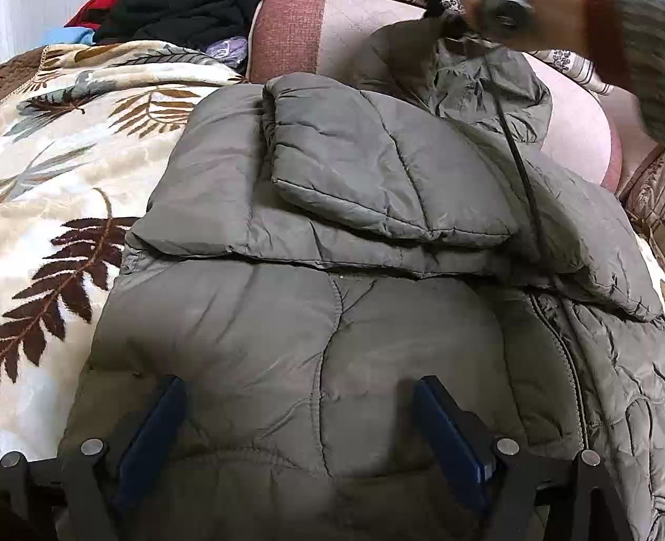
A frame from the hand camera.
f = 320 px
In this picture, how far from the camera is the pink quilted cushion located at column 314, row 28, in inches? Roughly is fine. 15 inches
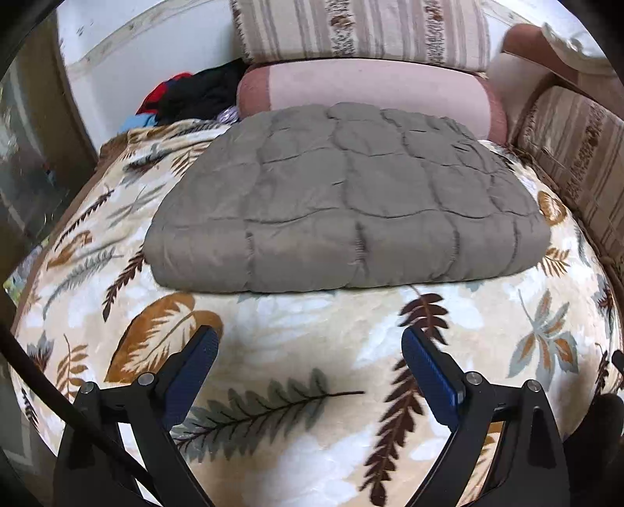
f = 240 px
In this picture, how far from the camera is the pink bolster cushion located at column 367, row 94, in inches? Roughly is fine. 19 inches
